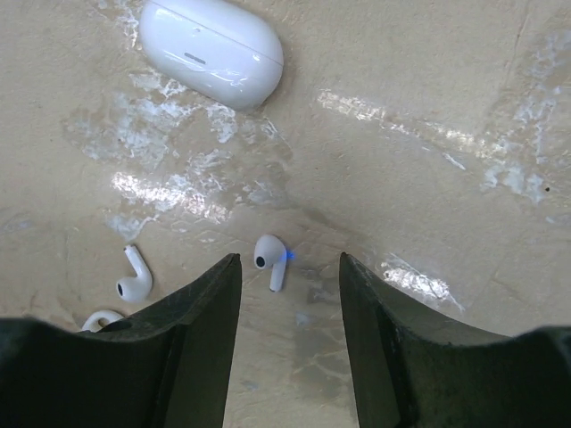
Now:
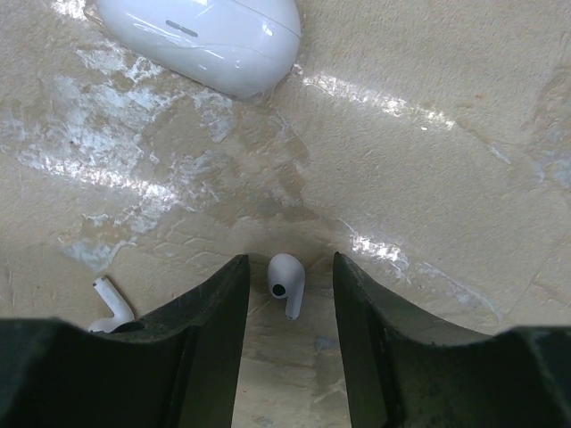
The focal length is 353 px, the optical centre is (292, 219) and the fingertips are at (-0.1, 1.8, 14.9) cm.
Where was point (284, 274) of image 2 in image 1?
[268, 251]
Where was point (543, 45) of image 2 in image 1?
[489, 71]
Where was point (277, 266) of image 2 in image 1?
[263, 244]
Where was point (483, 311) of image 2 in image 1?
[446, 303]
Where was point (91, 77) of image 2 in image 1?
[137, 93]
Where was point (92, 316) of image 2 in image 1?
[121, 275]
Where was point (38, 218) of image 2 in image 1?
[91, 195]
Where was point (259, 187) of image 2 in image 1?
[253, 180]
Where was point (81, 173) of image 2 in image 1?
[123, 163]
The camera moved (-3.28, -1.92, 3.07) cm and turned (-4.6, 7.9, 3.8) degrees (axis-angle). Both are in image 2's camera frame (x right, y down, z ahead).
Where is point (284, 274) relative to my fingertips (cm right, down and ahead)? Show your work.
Same point in image 1: (268, 251)
Lens distortion: small
Corrected for the turn = (268, 251) rotated by (4.6, -7.9, -3.8) degrees = (220, 226)
Shift in x = 220 - 284 = -64 px
Pixels from centre = 220 - 292 = -72 px
Depth = (focal length * move right - pixels from centre * move ahead) / shift = (353 * (-3.28) - (-72) * 3.07) / (-64) = (-1157.84 - (-221.04)) / (-64) = -936.8 / (-64) = 14.6 cm
Right of the camera = (x - centre x) * depth / focal length = (284 - 292) * 14.6 / 353 = -0.3 cm
Down from the camera = (y - centre y) * depth / focal length = (274 - 219) * 14.6 / 353 = 2.3 cm
From the fingertips = (right, down, depth) - fingertips = (-0.3, 2.3, 14.6) - (-0.1, 1.8, 14.9) = (-0.2, 0.5, -0.3) cm
Between the fingers? yes
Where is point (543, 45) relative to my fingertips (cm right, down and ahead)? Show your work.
Same point in image 1: (489, 71)
Lens distortion: small
Corrected for the turn = (489, 71) rotated by (4.6, -7.9, -3.8) degrees = (425, 36)
Shift in x = 425 - 543 = -118 px
Pixels from centre = 425 - 292 = 133 px
Depth = (focal length * move right - pixels from centre * move ahead) / shift = (353 * (-3.28) - 133 * 3.07) / (-118) = (-1157.84 - 408.31) / (-118) = -1566.15 / (-118) = 13.3 cm
Right of the camera ≈ 9.6 cm
Down from the camera ≈ -6.7 cm
From the fingertips = (right, down, depth) - fingertips = (9.6, -6.7, 13.3) - (-0.1, 1.8, 14.9) = (9.7, -8.5, -1.6) cm
Between the fingers? no
